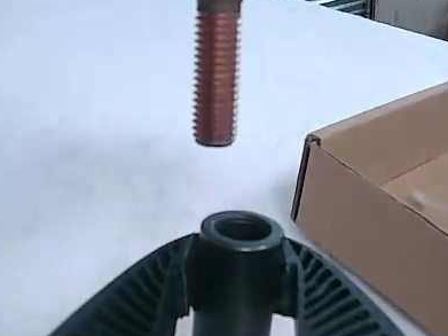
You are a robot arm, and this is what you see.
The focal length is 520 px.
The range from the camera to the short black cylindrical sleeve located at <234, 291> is 11.4 cm.
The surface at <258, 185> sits 23.8 cm from the camera.
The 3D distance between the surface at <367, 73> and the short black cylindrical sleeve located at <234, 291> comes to 27.3 cm.
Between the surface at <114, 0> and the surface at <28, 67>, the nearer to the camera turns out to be the surface at <28, 67>.
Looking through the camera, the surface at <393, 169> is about 23.7 cm away.
